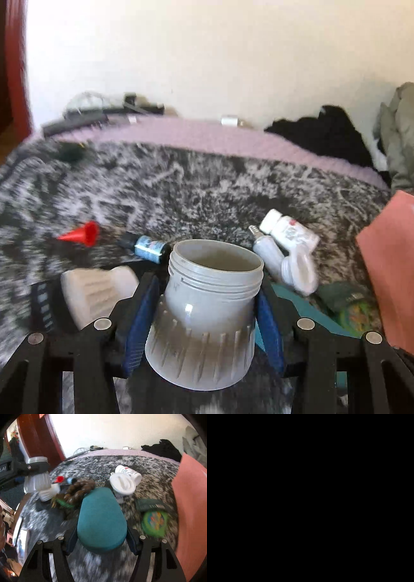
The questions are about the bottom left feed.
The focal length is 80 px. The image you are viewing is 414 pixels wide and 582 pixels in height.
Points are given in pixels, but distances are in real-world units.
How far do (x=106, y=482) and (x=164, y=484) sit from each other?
192 millimetres

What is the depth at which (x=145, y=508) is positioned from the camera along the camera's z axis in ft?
0.489

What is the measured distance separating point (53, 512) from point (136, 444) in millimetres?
659

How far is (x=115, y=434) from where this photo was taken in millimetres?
436

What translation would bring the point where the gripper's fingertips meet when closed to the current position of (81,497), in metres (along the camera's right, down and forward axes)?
(-0.042, -0.045, 0.028)

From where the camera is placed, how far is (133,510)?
166 mm

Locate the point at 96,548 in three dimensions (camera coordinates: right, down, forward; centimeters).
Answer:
(-0.5, 5.0, 7.4)

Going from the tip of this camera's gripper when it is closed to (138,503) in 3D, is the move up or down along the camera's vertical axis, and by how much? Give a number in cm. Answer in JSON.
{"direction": "up", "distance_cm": 3.1}

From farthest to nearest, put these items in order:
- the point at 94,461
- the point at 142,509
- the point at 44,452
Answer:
the point at 44,452 → the point at 94,461 → the point at 142,509

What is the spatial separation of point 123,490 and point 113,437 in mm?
568

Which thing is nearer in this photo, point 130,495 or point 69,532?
point 69,532

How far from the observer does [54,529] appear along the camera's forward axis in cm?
16.9

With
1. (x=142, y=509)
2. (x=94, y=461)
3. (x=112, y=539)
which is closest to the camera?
(x=112, y=539)

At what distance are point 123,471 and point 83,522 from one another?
0.574 feet

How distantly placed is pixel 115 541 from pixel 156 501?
0.477ft

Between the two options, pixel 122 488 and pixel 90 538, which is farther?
pixel 122 488

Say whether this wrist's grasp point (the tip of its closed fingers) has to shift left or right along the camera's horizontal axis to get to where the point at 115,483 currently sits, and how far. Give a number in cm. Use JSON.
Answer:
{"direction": "right", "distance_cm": 2.7}

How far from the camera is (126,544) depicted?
4.95 inches

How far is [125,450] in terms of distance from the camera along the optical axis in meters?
0.421

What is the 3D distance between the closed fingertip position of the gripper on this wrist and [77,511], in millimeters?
89

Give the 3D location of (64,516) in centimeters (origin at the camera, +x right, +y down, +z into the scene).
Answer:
(-9.7, 3.8, 19.0)

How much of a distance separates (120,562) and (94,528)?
0.088 metres

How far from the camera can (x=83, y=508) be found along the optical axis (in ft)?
0.398

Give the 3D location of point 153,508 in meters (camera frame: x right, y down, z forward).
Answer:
(0.107, 0.016, 0.138)

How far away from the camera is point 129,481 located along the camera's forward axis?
0.536 feet

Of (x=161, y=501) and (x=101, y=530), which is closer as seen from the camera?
(x=101, y=530)

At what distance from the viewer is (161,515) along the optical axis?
4.98 inches
